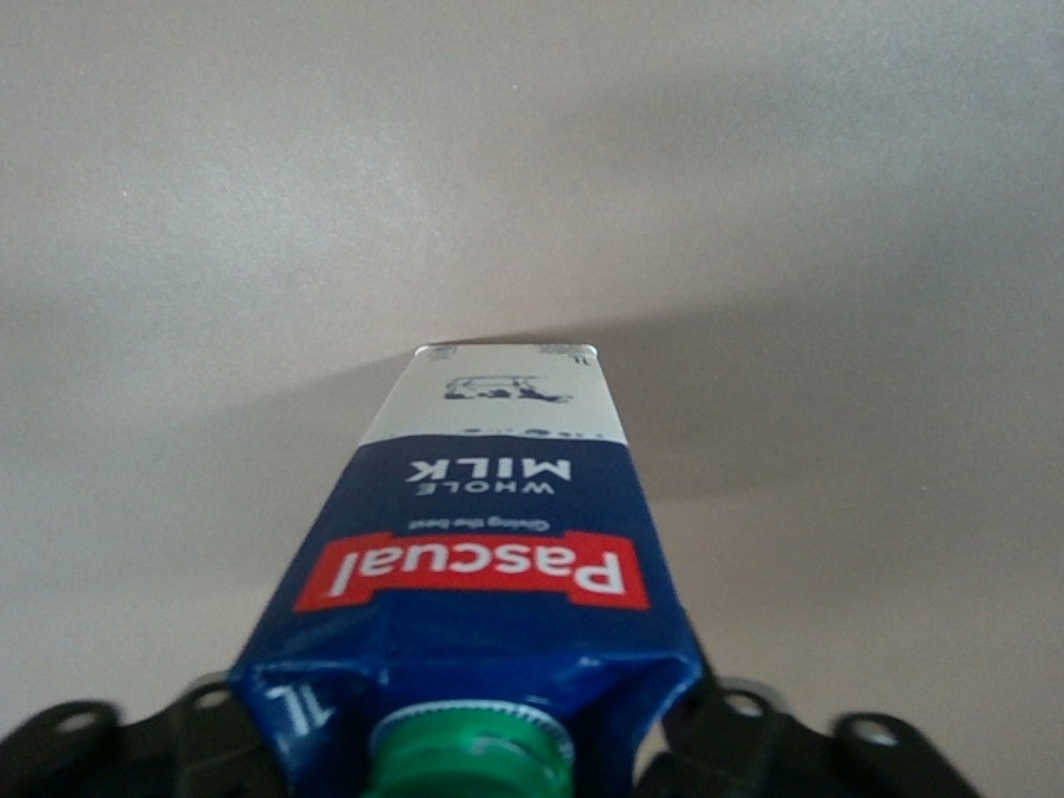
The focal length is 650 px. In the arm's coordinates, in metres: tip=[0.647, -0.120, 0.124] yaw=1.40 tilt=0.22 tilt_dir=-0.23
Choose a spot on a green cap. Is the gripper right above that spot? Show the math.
Green cap: at (472, 752)
Where the gripper would land: (516, 465)
Error right in the picture ≈ 0.002 m
Error up in the picture ≈ 0.035 m (measured parallel to the ground, though from here the point appears below the landing spot)
Picture right, in the arm's axes = (cos(yaw), sin(yaw)) = (cos(1.40), sin(1.40)) = (0.170, 0.985)
Picture up, in the arm's axes = (-sin(yaw), cos(yaw)) = (-0.985, 0.170)
Move = error right × picture right + error up × picture up = 0.002 × (0.170, 0.985) + 0.035 × (-0.985, 0.170) = (-0.034, 0.008) m
Goal = tip + move = (0.647, -0.120) + (-0.034, 0.008) = (0.613, -0.112) m
Length of the move = √((-0.034)² + 0.008²) = 0.035 m
Lined up (within 0.02 m)? 0.035 ≥ 0.02, so no
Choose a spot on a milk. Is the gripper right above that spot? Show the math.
Milk: at (482, 567)
Where the gripper would land: (516, 465)
Error right in the picture ≈ 0.002 m
Error up in the picture ≈ 0.049 m (measured parallel to the ground, though from here the point appears below the landing spot)
Picture right, in the arm's axes = (cos(yaw), sin(yaw)) = (cos(1.40), sin(1.40)) = (0.170, 0.985)
Picture up, in the arm's axes = (-sin(yaw), cos(yaw)) = (-0.985, 0.170)
Move = error right × picture right + error up × picture up = 0.002 × (0.170, 0.985) + 0.049 × (-0.985, 0.170) = (-0.048, 0.010) m
Goal = tip + move = (0.647, -0.120) + (-0.048, 0.010) = (0.599, -0.110) m
Length of the move = √((-0.048)² + 0.010²) = 0.049 m
Lined up (within 0.02 m)? 0.049 ≥ 0.02, so no
